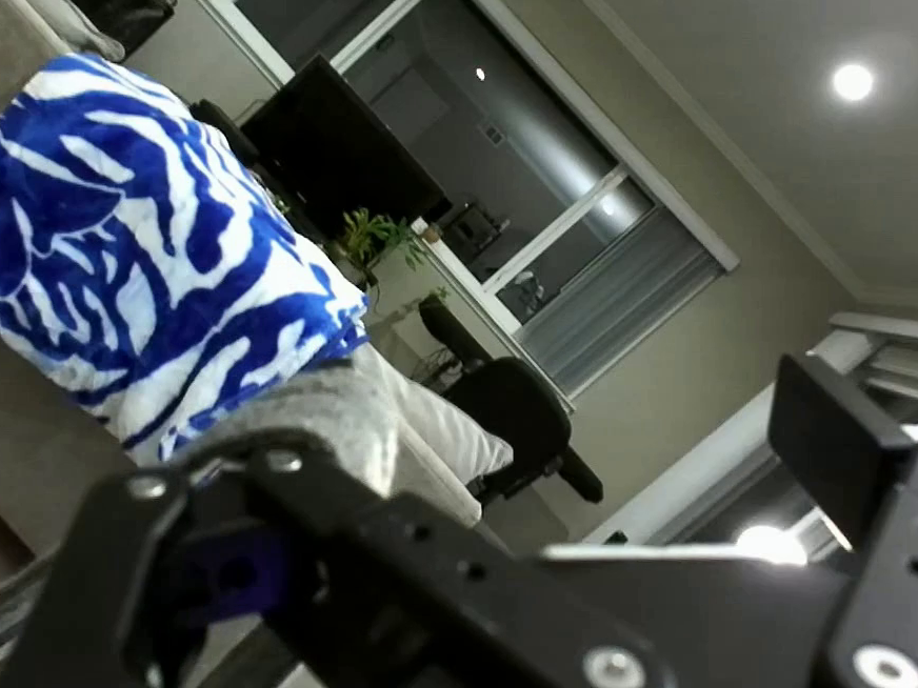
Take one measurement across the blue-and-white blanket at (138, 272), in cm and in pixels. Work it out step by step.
Real span ~ 43.7 cm
Edges: (44, 373), (239, 164)
Span in pixels = sqrt((239 - 44)**2 + (373 - 164)**2) = 286 px
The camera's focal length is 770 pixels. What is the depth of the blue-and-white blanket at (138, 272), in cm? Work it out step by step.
Depth = focal length * real span / span in pixels = 770 * 43.7 / 286 = 117.7 cm
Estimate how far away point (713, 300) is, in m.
4.165
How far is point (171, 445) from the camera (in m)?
1.123
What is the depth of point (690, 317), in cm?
416.0
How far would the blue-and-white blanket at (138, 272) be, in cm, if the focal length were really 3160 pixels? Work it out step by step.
Depth = focal length * real span / span in pixels = 3160 * 43.7 / 286 = 482.8 cm
